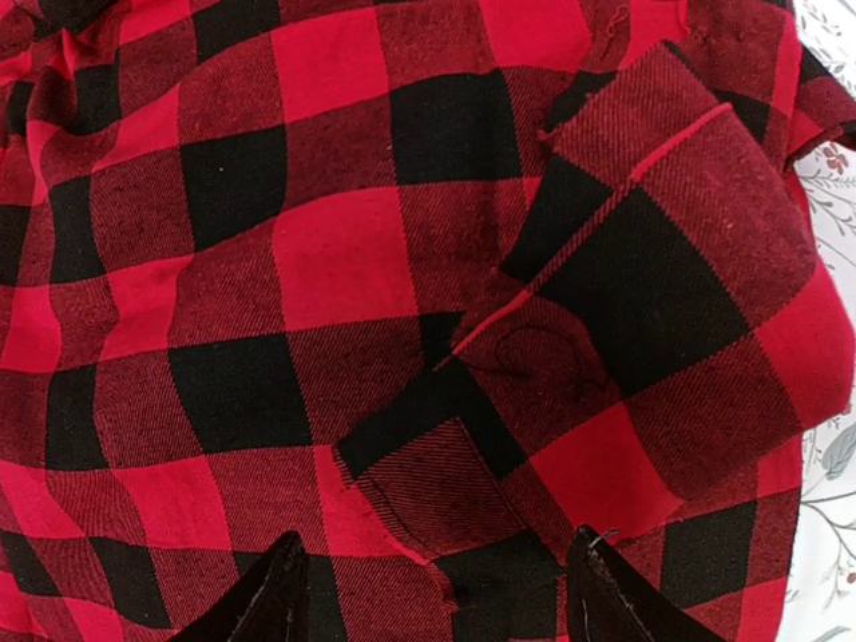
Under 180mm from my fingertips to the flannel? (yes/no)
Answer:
Yes
